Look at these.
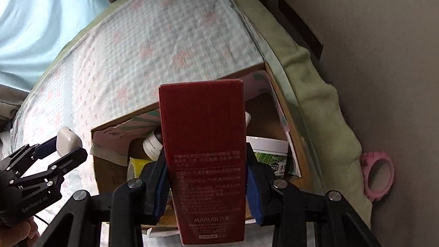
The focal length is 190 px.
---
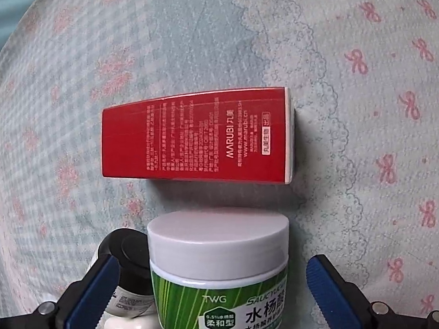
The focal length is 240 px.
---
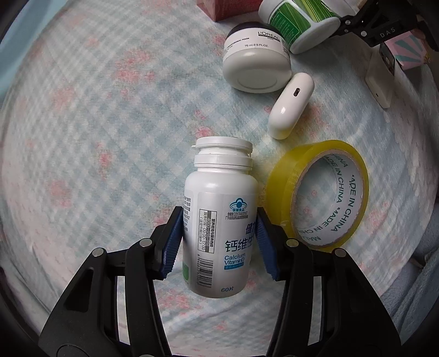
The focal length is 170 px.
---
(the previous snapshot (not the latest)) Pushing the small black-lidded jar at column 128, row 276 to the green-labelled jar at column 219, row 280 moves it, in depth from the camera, closer
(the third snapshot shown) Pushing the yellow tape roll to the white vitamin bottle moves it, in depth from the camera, closer
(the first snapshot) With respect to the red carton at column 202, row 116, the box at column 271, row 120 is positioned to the right in the frame.
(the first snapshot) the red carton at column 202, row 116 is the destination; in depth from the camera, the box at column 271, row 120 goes closer
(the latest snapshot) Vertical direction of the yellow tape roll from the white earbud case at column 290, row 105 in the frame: down
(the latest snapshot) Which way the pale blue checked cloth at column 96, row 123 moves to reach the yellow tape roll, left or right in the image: right.
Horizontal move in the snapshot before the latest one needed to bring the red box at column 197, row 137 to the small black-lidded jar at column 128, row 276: left.
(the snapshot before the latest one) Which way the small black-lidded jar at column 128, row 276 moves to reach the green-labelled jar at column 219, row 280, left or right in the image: right.
